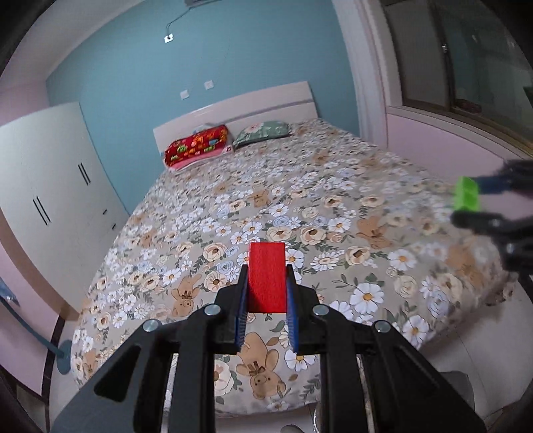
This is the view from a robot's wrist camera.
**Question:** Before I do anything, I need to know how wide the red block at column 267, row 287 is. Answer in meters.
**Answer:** approximately 0.019 m

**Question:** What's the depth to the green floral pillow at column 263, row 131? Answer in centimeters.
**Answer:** approximately 174.2 cm

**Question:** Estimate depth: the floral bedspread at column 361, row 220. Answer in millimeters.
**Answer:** approximately 627 mm

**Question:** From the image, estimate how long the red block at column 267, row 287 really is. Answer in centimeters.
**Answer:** approximately 3.7 cm

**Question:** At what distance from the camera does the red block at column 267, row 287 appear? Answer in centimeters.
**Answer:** approximately 10.0 cm

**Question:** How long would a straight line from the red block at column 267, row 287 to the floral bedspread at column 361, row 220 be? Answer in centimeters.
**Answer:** approximately 61.2 cm

